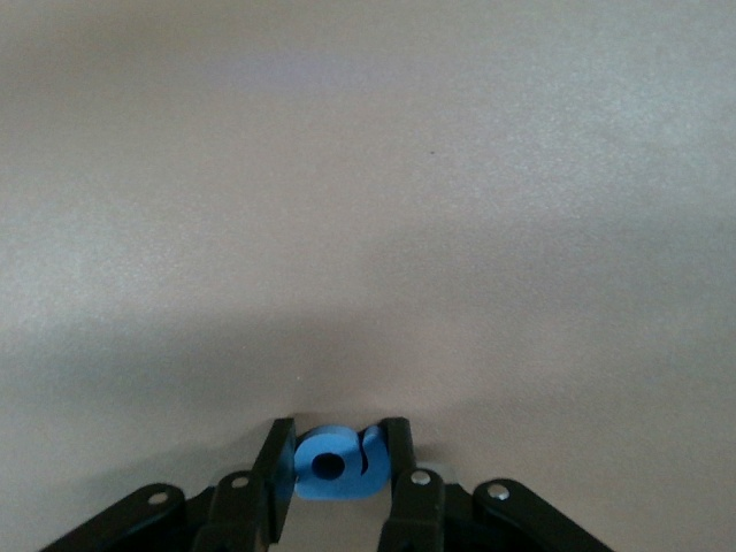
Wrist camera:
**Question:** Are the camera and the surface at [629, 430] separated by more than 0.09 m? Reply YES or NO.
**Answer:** YES

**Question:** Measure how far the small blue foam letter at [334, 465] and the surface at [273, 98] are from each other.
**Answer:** roughly 0.130 m

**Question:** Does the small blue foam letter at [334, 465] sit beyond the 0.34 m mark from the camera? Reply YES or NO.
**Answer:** NO

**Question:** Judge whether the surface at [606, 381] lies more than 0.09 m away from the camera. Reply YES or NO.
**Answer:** YES

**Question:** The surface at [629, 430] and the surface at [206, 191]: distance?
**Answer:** roughly 0.170 m

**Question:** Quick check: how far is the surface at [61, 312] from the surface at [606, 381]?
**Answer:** roughly 0.198 m

